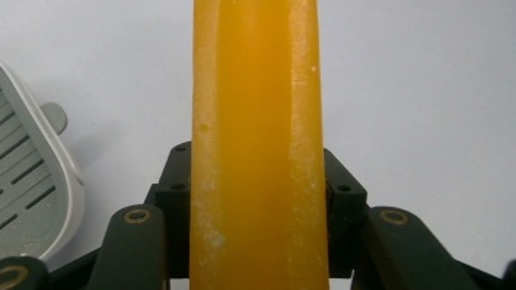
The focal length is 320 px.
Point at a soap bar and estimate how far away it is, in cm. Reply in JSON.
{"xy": [258, 264], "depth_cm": 7.2}
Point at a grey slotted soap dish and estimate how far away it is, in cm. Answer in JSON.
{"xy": [0, 187], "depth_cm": 17.4}
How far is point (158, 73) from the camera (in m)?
0.234
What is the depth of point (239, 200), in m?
0.074
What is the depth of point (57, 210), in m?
0.160
